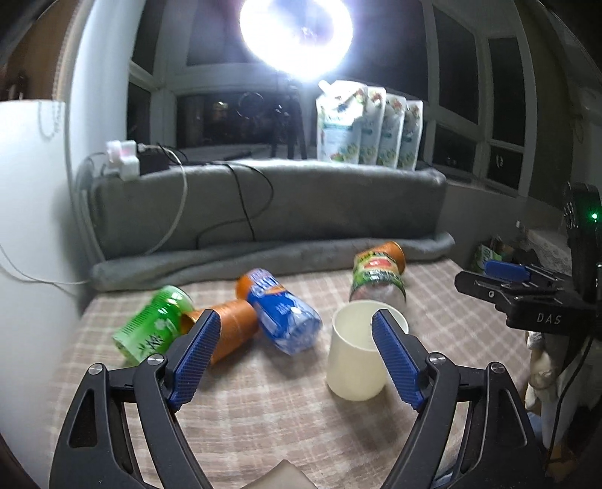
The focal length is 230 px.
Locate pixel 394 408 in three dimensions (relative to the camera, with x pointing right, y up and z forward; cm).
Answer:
(10.9, -17.7, 19.8)

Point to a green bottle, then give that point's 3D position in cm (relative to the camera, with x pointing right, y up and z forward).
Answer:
(150, 324), at (-17.3, -8.7, 22.3)

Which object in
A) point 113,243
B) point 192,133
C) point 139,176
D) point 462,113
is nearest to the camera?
point 139,176

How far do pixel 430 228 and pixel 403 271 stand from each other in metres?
0.24

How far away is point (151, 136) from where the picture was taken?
0.82 m

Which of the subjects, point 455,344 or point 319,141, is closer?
point 455,344

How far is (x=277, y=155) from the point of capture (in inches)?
19.49

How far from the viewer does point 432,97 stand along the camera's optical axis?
3.670 feet

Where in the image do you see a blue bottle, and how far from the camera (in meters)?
(281,312), 0.262 meters

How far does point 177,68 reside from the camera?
28.97 inches

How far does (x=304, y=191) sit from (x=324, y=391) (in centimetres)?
33.4

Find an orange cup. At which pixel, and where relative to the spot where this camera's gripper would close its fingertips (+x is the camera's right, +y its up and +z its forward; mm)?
[229,331], offset (-77, -57, 113)

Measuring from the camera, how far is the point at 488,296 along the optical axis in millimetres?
126

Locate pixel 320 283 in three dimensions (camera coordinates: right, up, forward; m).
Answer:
(0.043, -0.061, 0.424)

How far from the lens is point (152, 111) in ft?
2.53

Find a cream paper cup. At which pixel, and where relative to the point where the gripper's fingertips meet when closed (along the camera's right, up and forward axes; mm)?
(358, 360), offset (52, -60, 47)

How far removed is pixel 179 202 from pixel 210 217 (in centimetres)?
6.6

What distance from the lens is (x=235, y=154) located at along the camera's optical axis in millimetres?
1047

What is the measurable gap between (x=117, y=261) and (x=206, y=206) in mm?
213

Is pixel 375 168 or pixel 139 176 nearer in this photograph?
pixel 139 176

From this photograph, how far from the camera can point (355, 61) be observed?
0.96 m
